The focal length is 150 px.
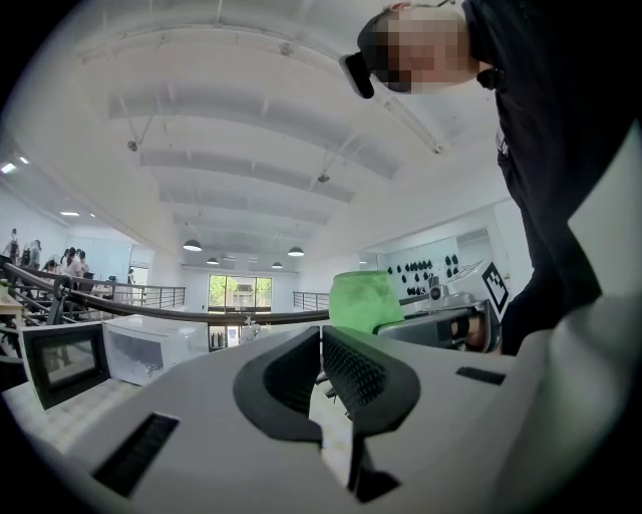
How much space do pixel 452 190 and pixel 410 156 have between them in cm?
108.1

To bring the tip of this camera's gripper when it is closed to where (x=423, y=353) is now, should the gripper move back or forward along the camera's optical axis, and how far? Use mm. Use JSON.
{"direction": "back", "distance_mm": 54}

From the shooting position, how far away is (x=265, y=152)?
2.575 metres

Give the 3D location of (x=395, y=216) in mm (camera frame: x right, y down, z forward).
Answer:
(1617, -825, 2991)

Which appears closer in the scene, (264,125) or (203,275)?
(264,125)

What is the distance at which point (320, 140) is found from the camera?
228.4cm

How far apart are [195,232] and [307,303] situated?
517.3 cm

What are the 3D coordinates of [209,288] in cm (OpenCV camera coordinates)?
(-488.8, 149.1, 577.0)

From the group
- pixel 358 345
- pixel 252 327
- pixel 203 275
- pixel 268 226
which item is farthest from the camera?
pixel 203 275

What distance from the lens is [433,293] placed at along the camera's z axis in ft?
0.592

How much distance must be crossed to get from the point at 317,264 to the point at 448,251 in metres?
4.408

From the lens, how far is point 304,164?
9.700 ft

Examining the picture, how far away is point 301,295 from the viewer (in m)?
6.654

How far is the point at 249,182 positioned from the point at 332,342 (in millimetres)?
4005

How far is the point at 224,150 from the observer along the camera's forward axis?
2316 mm

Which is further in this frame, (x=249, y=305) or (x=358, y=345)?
(x=249, y=305)

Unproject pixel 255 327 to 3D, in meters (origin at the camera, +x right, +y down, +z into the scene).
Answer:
(-0.242, 0.273, 0.512)

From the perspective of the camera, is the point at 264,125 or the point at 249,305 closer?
the point at 264,125

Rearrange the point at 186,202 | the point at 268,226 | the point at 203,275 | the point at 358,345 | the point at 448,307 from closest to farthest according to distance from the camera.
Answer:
the point at 358,345 → the point at 448,307 → the point at 186,202 → the point at 268,226 → the point at 203,275

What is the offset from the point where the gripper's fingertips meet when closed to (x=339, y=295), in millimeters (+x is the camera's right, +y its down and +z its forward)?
(12, -12, 40)

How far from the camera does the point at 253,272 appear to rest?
635.6 centimetres

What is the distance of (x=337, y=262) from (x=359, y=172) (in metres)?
2.936

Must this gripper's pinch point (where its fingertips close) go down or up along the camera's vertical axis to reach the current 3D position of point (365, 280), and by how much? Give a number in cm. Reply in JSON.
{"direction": "up", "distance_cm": 2.8}

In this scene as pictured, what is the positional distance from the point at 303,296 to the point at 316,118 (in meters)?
6.132

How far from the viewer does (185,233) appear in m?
4.401

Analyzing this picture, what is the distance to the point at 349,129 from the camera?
2082 mm

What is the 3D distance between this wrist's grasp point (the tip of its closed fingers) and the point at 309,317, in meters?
1.066
